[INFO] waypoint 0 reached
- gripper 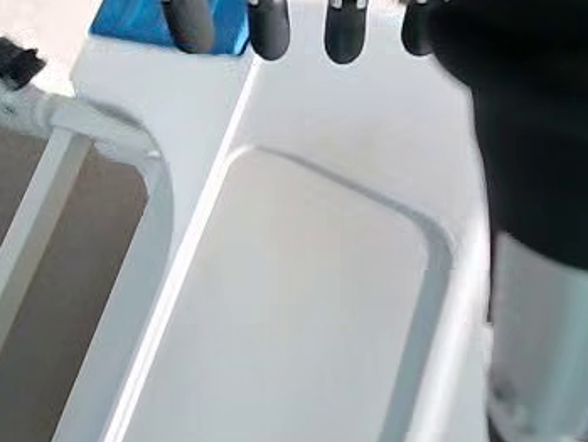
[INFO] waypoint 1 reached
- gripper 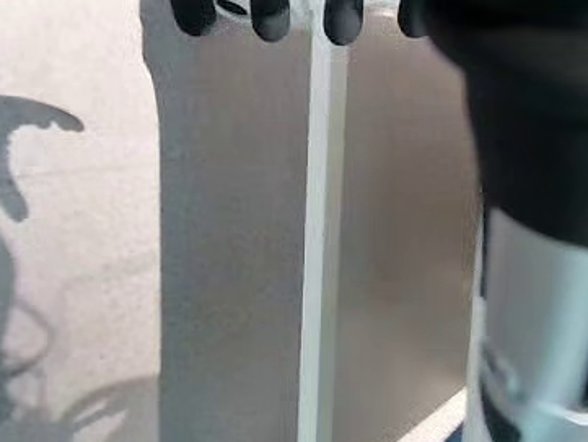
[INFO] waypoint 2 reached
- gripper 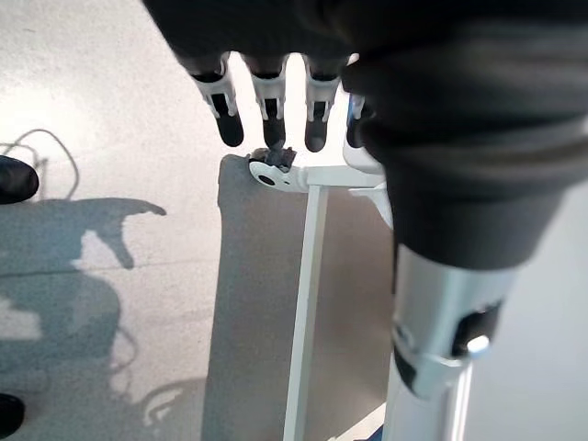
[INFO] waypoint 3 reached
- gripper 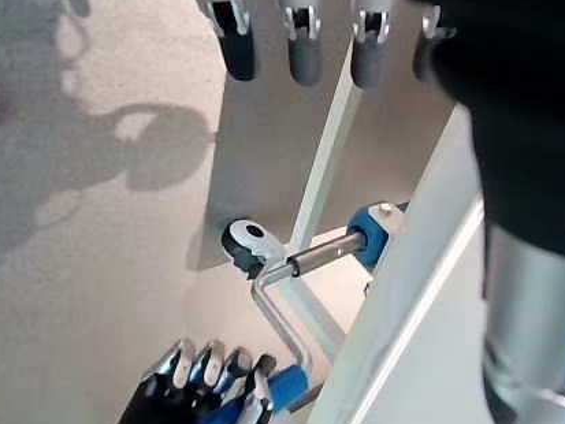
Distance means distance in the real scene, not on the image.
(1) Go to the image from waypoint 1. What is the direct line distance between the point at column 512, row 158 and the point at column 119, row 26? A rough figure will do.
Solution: Approximately 55 centimetres.
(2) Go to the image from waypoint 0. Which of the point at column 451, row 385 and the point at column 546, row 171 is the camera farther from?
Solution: That would be the point at column 451, row 385.
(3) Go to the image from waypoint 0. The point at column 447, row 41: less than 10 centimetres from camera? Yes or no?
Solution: yes
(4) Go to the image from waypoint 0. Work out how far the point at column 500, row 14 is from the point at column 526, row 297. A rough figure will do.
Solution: They're about 4 centimetres apart.
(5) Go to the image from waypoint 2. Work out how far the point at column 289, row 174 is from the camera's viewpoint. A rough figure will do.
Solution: Estimated at 54 centimetres.
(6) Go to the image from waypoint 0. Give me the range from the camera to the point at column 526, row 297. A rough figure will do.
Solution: It's about 7 centimetres away.
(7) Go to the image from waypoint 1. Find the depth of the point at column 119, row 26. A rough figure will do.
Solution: Around 53 centimetres.
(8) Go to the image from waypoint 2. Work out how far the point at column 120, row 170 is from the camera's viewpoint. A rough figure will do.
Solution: I'd estimate 50 centimetres.
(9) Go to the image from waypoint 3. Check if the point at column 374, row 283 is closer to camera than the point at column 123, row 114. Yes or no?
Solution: yes
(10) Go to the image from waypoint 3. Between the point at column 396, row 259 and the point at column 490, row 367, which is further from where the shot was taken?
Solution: It would be the point at column 396, row 259.
